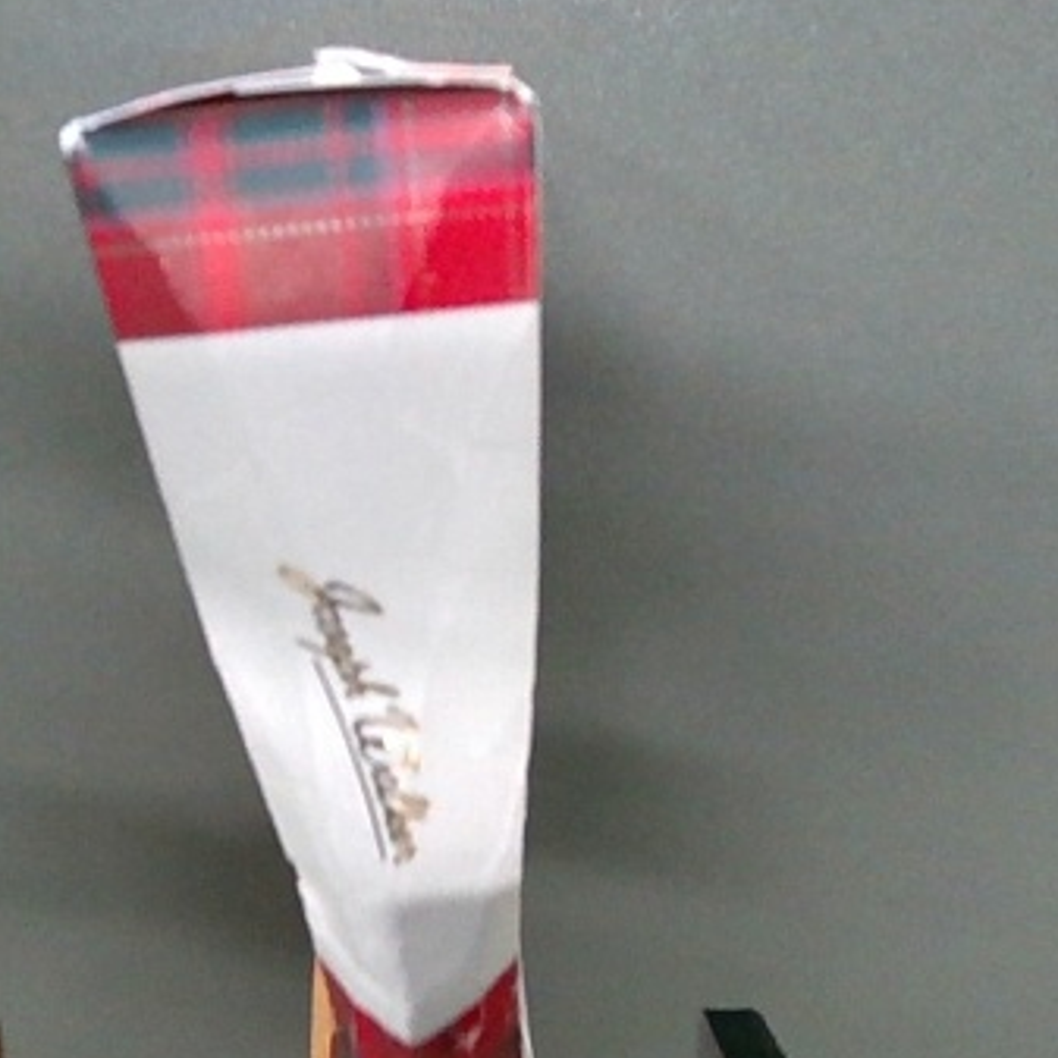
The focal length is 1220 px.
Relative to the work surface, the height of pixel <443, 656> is 4 in.
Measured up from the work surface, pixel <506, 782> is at 4 in.
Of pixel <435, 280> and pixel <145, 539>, pixel <145, 539> is lower.
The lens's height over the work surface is 9 in.
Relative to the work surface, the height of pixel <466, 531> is 4 in.
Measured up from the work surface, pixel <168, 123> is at 4 in.
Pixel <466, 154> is 4 in above the work surface.
